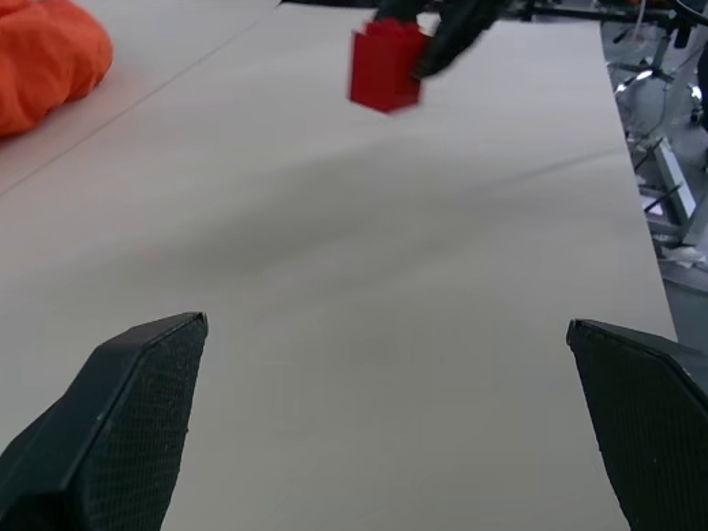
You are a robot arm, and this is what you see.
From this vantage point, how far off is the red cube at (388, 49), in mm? 298
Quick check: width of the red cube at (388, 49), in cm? 3.6
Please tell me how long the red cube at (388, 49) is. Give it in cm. 5.0
